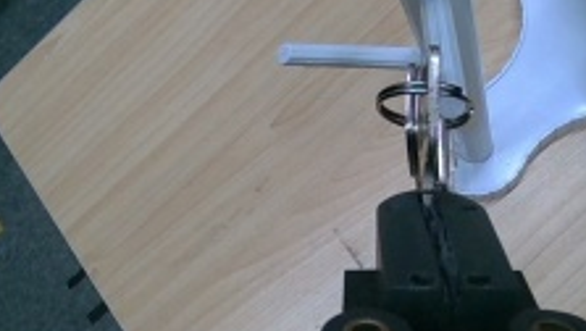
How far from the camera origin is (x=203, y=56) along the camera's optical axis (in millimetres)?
405

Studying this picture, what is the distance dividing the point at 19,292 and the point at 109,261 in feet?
3.023

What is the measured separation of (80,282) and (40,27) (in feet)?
1.848

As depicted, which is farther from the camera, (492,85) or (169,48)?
(169,48)

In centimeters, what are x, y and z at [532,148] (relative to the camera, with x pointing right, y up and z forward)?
(13.1, 1.0, 29.9)

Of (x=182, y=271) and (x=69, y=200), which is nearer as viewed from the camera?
(x=182, y=271)

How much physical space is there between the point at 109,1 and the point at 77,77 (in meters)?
0.060

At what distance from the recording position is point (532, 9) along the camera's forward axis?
1.039 feet

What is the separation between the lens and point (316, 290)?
0.338m

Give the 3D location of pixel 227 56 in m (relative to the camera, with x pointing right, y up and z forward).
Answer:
(-0.042, 0.072, 0.398)

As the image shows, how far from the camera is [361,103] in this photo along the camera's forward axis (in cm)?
35.6

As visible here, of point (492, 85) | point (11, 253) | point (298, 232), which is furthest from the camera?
point (11, 253)

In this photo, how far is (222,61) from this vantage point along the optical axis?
399 mm

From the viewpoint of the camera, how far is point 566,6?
310 millimetres

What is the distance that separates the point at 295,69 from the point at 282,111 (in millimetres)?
29

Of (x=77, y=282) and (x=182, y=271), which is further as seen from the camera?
(x=77, y=282)

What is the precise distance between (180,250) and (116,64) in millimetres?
146

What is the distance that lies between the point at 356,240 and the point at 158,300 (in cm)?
13.6

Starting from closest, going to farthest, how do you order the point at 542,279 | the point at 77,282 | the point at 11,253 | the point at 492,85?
the point at 542,279 → the point at 492,85 → the point at 77,282 → the point at 11,253

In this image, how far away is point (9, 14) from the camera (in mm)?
1363

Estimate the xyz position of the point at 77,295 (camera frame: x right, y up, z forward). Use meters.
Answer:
(-0.409, -0.253, 1.143)

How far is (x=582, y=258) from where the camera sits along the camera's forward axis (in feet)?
0.944

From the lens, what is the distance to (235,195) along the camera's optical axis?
373 millimetres
